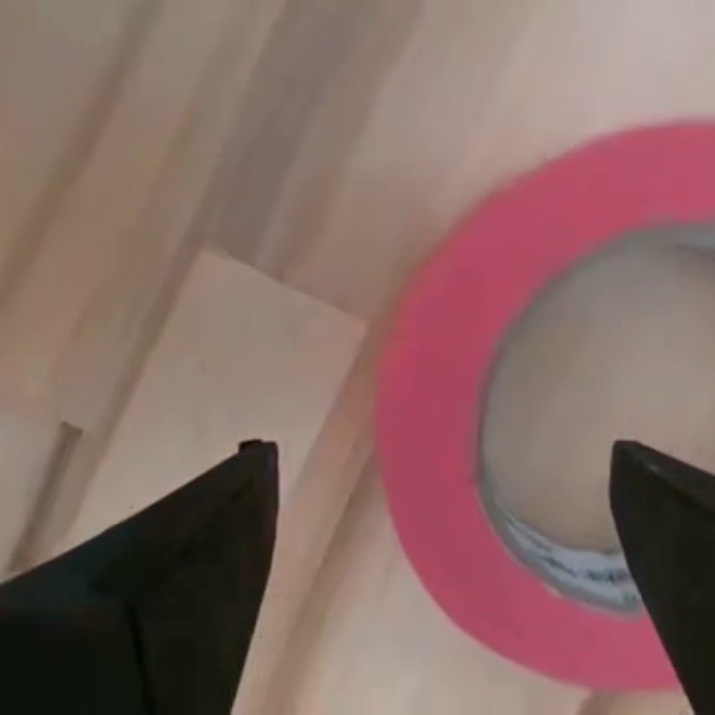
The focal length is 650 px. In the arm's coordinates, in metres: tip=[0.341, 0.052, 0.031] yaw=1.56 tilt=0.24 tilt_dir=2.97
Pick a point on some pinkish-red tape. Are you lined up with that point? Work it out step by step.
Pinkish-red tape: pixel (670, 388)
Spot straight below the gripper: (441, 451)
Gap right in the image ≈ 0.057 m
Gap up in the image ≈ 0.009 m
Image right, in the arm's axes = (cos(yaw), sin(yaw)) = (cos(1.56), sin(1.56)) = (0.011, 1.000)
Image up, in the arm's axes = (-sin(yaw), cos(yaw)) = (-1.000, 0.011)
Move = gap right · image right + gap up · image up = 0.057 · (0.011, 1.000) + 0.009 · (-1.000, 0.011) = (-0.008, 0.057) m
Target = tip + move = (0.341, 0.052) + (-0.008, 0.057) = (0.333, 0.109) m
Length of the move = √((-0.008)² + 0.057²) = 0.058 m
Lined up (within 0.02 m)? 0.058 ≥ 0.02, so no
